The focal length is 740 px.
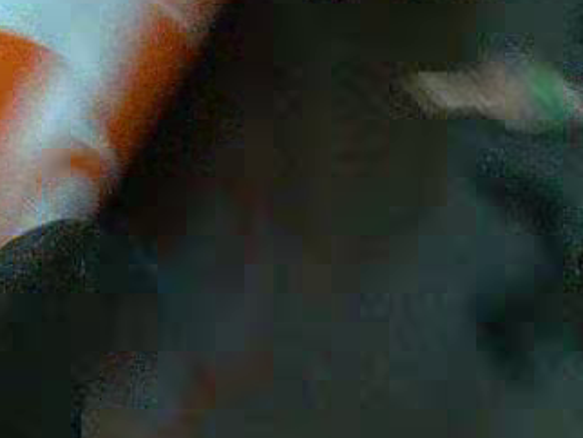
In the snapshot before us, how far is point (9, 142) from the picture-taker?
228mm

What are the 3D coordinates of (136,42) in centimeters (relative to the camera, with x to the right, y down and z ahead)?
(-5.6, -6.4, 26.3)

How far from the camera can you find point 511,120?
33.0 centimetres

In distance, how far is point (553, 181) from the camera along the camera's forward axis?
313 millimetres

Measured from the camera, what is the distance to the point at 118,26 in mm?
252

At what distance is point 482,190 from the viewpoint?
314 millimetres

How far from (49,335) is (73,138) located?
18.5cm

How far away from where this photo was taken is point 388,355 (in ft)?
0.93

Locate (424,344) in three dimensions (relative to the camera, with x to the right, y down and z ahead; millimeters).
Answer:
(51, 48, 284)

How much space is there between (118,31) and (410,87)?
145 millimetres

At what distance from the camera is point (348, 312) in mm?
292

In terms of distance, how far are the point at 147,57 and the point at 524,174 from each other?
164 millimetres

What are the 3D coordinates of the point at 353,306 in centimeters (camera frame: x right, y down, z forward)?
(2.5, 3.4, 29.3)

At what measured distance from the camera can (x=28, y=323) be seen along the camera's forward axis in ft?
0.24

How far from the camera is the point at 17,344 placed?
7.1 centimetres

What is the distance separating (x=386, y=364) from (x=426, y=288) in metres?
0.04
